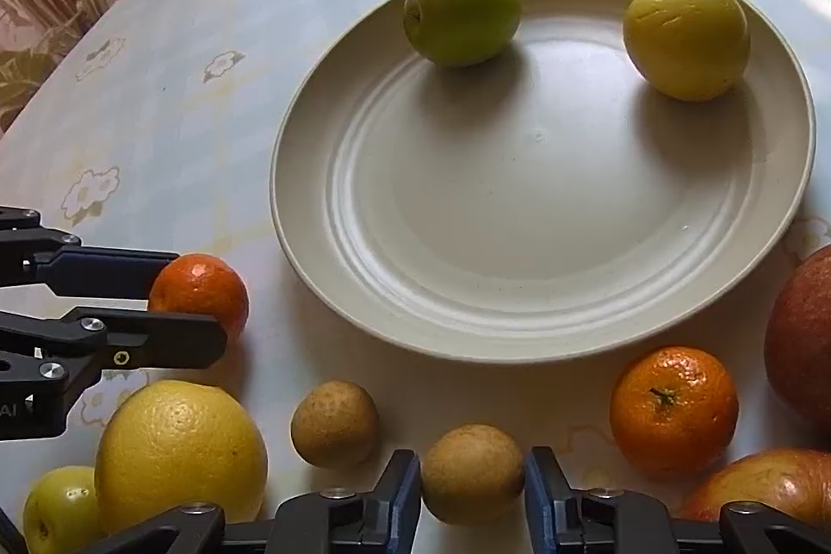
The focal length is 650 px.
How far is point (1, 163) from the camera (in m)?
0.367
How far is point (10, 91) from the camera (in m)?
0.618
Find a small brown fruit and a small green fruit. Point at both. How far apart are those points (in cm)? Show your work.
Small brown fruit: pixel (473, 473), depth ≈ 13.9 cm
Small green fruit: pixel (59, 510), depth ≈ 17.5 cm
Gap across the image ≈ 14.1 cm
Depth gap = 17.5 - 13.9 = 3.6 cm
Total distance = √(gap across the image² + depth gap²) = √(14.1² + 3.6²) = 14.6 cm
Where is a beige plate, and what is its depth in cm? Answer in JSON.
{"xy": [503, 247], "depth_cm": 22.0}
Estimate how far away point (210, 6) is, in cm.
36.5
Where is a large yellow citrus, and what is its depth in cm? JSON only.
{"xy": [180, 458], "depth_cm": 16.4}
